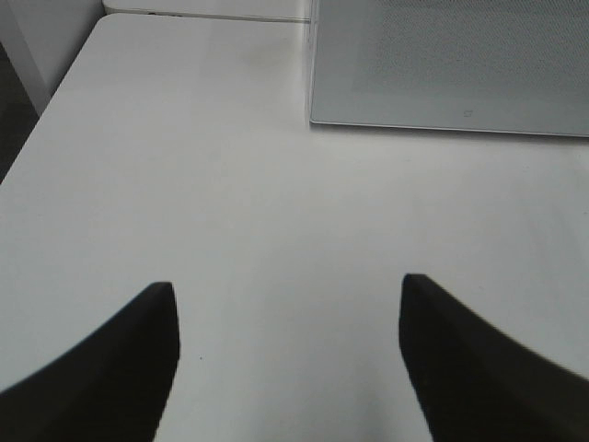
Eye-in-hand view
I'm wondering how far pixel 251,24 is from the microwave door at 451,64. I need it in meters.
0.382
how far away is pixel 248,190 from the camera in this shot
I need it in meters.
0.503
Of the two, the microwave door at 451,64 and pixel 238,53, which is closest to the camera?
microwave door at 451,64
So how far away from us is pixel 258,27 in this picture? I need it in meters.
0.749
